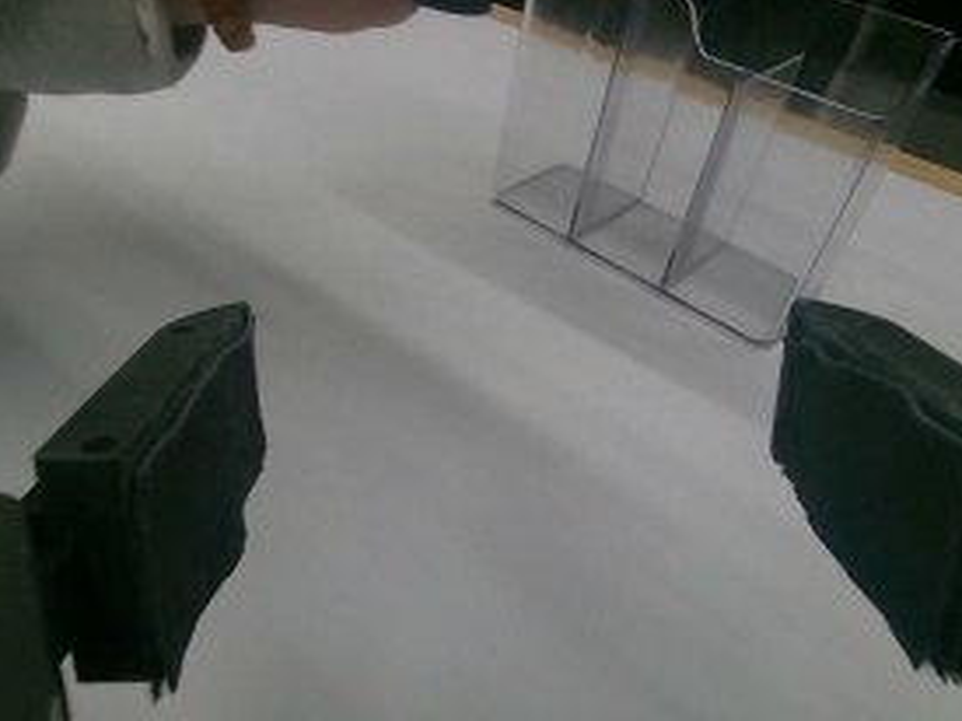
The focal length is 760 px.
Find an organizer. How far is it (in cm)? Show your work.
Position in the image: (697, 131)
Opposite edges: (526, 16), (866, 196)
Size in pixels = √((866 - 526)² + (196 - 16)²) = 385 px
Actual size ≈ 12.6 cm
Depth = focal length · actual size / size in pixels = 760 · 12.6 / 385 = 24.9 cm
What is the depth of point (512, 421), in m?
0.22
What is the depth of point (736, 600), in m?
0.18
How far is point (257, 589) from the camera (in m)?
0.17
